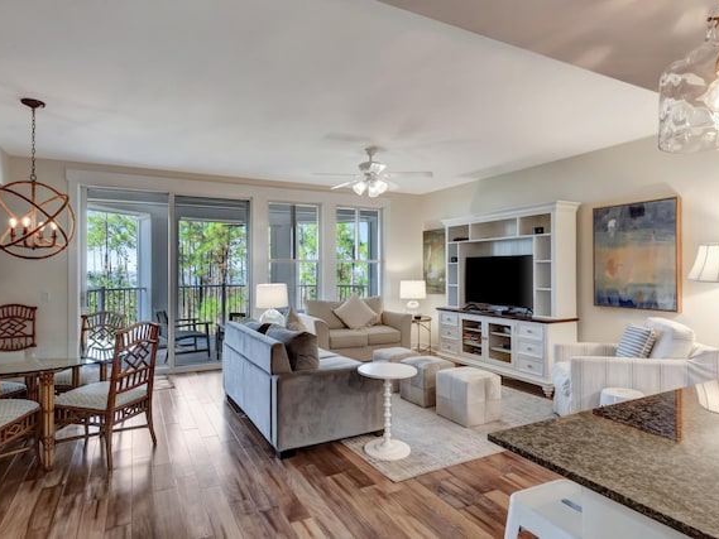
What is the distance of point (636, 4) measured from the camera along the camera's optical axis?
154 cm

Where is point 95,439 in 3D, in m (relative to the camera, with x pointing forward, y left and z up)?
(3.32, 2.09, -1.35)

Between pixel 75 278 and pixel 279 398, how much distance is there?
357 cm

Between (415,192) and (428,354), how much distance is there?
2.67 metres

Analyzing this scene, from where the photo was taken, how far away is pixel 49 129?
3846mm

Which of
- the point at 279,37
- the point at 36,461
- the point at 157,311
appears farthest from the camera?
the point at 157,311

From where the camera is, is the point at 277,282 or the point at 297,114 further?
the point at 277,282

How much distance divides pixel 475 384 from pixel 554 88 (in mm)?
2351

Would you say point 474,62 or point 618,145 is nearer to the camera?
point 474,62

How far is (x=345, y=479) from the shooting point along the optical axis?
8.91 feet

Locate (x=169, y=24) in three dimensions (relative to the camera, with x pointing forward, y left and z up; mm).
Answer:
(2255, 1015, 1312)

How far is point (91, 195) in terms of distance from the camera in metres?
5.31

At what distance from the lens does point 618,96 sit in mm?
3237

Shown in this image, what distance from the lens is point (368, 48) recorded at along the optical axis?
252 centimetres

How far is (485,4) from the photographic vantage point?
1517mm

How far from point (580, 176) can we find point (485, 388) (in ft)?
9.21

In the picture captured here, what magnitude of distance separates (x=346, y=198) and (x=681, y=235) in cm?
429

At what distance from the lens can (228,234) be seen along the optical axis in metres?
6.03

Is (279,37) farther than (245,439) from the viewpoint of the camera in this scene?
No

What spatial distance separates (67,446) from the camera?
3209 millimetres

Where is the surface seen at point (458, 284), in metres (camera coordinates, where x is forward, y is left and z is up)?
(6.18, -1.42, -0.22)

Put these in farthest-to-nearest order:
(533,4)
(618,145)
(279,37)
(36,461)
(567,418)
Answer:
(618,145) → (36,461) → (279,37) → (533,4) → (567,418)

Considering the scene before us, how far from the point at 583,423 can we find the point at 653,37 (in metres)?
1.58
